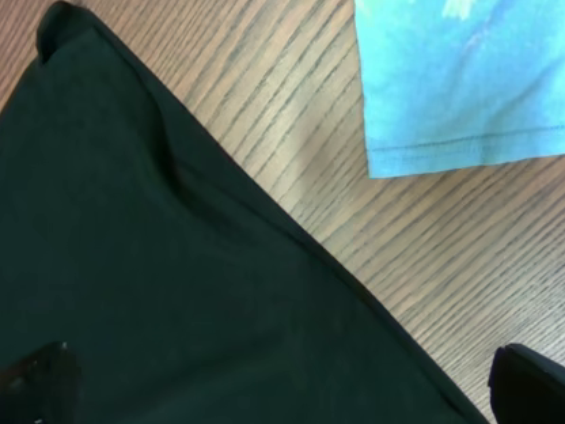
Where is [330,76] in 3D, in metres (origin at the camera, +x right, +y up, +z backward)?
(0.027, 0.076, -0.246)

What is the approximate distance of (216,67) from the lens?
257 mm

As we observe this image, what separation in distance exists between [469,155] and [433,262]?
0.215ft

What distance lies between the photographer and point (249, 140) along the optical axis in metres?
0.265

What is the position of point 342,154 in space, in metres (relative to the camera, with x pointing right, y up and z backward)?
(0.035, 0.034, -0.256)

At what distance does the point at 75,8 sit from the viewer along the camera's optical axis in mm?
264

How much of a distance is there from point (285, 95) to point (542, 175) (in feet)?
0.486

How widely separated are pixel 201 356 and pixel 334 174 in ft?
0.524

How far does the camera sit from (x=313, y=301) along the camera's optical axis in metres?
0.283

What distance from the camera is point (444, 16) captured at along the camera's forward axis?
226 millimetres

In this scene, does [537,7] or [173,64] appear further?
[173,64]

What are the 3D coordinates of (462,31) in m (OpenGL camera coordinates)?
(0.094, 0.094, -0.226)

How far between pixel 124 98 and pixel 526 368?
0.257 m

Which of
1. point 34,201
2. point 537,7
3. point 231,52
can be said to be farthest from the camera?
point 34,201

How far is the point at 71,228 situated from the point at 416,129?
23.6cm

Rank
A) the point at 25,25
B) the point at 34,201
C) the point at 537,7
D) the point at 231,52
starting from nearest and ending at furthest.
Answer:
1. the point at 537,7
2. the point at 231,52
3. the point at 25,25
4. the point at 34,201

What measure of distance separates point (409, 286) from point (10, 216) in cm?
27.9

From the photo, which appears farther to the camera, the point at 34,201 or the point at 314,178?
the point at 34,201

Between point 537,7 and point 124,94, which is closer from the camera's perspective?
point 537,7

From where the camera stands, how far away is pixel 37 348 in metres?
0.339

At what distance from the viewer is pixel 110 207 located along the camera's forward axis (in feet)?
0.966

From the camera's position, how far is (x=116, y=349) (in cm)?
32.4

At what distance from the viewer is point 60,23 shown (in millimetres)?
268
